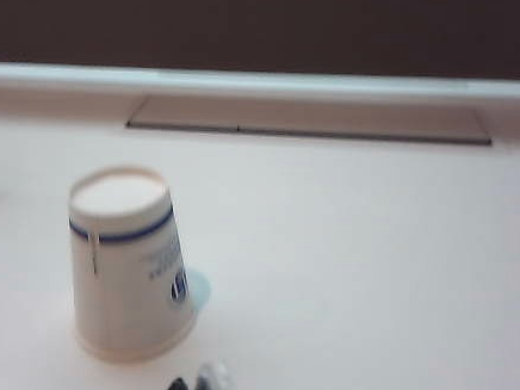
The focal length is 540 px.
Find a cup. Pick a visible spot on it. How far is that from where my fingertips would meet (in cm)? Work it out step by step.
Where the fingertips would meet: at (193, 385), depth ≈ 9.6 cm
Cup: at (135, 310), depth ≈ 29.3 cm
Ahead = object depth − fingertip depth = 29.3 − 9.6 = 19.7 cm
Right of the fingertips ≈ -5.0 cm
Down from the fingertips ≈ 3.6 cm
Distance = √(ahead² + right² + down²) = √(19.7² + (-5.0)² + 3.6²) = 20.6 cm
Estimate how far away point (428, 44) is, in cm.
61.5
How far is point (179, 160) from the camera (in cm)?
51.1
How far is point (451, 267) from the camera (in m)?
0.367
